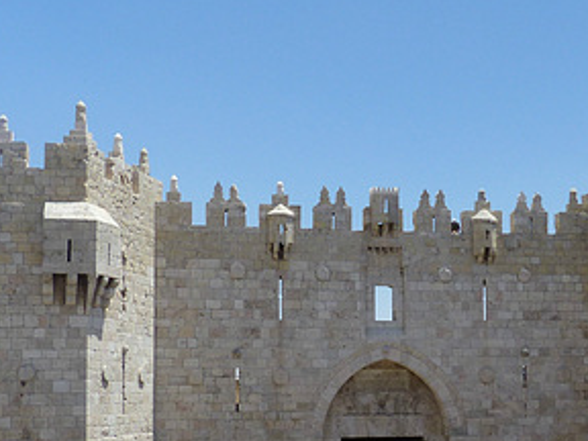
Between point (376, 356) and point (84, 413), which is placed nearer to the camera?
point (84, 413)

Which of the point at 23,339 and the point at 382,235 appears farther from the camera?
the point at 382,235

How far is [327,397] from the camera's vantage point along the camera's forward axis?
26.8 meters

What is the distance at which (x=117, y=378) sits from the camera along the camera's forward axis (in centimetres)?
2386

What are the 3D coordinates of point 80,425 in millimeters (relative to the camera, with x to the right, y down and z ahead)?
(-4850, 4687, 22153)

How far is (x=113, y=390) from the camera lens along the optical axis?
23649mm

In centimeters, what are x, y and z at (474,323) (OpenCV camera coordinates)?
(527, 300, 2775)

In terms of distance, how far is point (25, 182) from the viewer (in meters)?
23.1

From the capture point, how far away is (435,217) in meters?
28.1

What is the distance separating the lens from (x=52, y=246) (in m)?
22.5

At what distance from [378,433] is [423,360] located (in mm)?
2588

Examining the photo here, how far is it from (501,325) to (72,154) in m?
12.9

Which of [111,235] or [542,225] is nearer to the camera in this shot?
[111,235]

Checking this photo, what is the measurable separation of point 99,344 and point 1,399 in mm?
2476

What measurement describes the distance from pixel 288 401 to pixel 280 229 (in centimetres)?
478

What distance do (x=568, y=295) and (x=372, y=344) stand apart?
6118mm

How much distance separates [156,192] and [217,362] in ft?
16.2

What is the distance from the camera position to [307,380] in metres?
26.9

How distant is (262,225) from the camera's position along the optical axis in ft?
90.1

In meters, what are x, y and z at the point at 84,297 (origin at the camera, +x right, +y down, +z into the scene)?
(-4.81, 1.80, 22.77)

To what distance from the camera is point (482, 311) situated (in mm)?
27831
